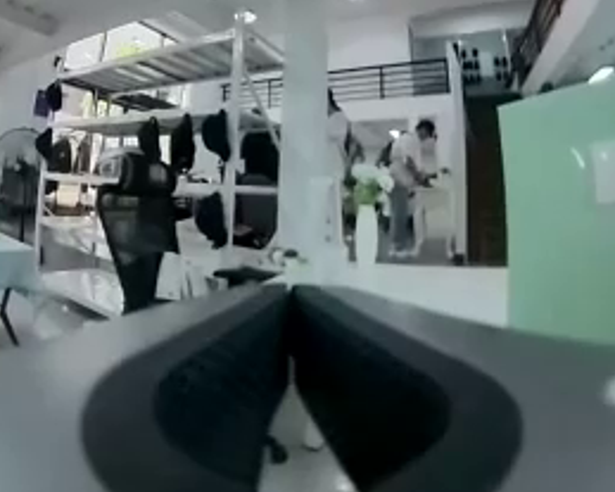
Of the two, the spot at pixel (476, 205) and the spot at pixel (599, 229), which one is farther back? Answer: The spot at pixel (476, 205), it's more distant.
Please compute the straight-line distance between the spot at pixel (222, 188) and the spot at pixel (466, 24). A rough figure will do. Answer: Somewhere around 7.7 metres.
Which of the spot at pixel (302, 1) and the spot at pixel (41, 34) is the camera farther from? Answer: The spot at pixel (41, 34) is deeper.
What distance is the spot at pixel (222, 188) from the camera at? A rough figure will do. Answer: 1.7 metres or so.
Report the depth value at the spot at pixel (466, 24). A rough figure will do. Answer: Roughly 6.6 metres from the viewpoint.
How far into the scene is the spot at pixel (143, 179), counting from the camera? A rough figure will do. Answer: Maybe 1.3 metres.
